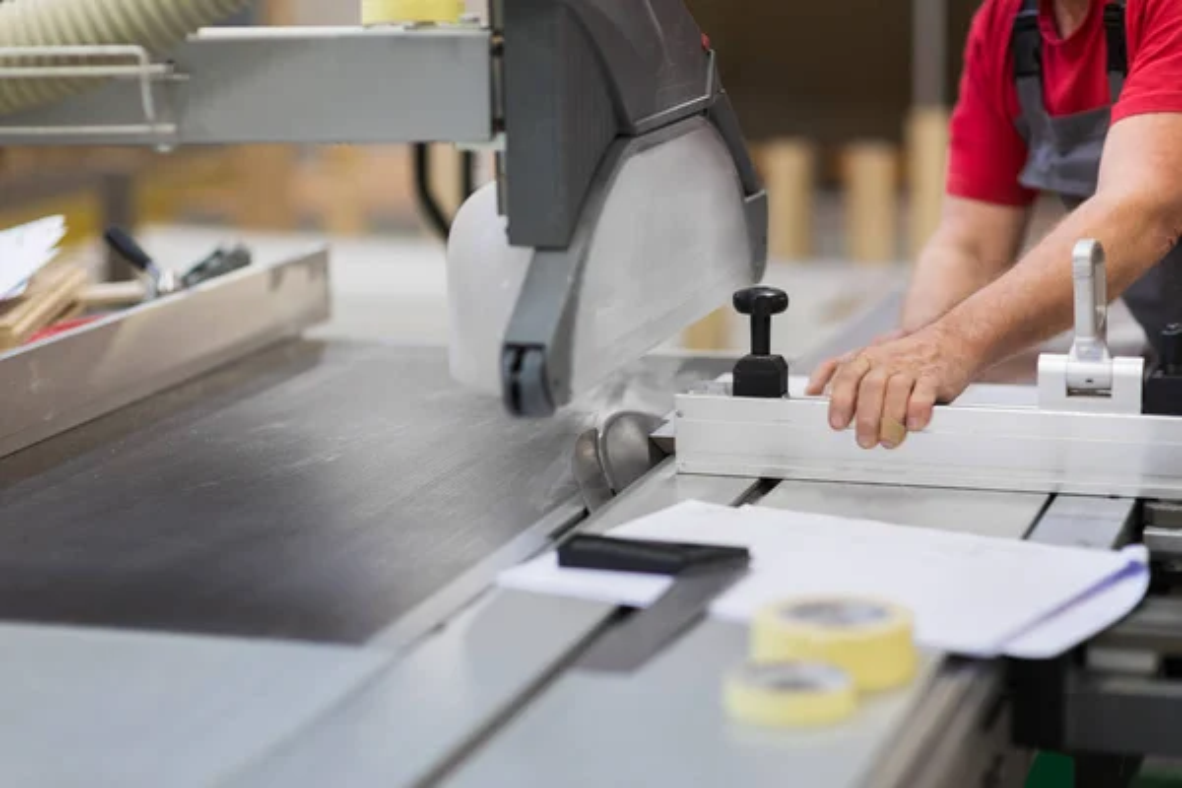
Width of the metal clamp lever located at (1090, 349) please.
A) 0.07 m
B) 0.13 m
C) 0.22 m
A

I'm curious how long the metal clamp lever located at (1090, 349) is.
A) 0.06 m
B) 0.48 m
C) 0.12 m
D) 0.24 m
C

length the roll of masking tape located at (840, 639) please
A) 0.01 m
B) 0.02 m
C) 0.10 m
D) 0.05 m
C

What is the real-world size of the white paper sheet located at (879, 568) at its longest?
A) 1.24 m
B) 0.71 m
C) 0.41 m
C

